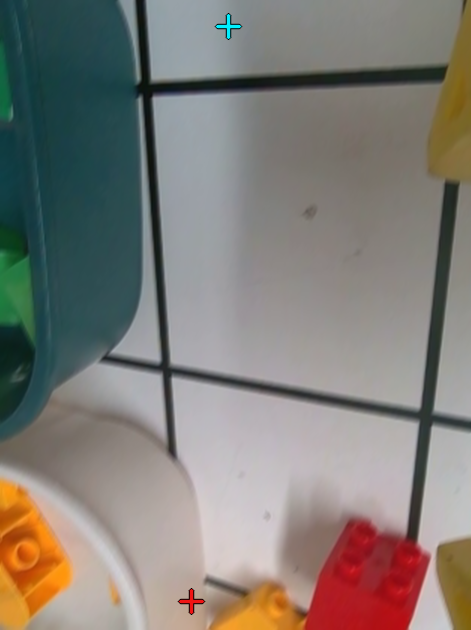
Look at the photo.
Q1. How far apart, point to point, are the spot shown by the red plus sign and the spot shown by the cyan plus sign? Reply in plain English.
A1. Around 20.8 cm, point to point.

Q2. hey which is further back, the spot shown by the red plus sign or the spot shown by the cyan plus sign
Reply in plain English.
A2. The spot shown by the red plus sign is farther.

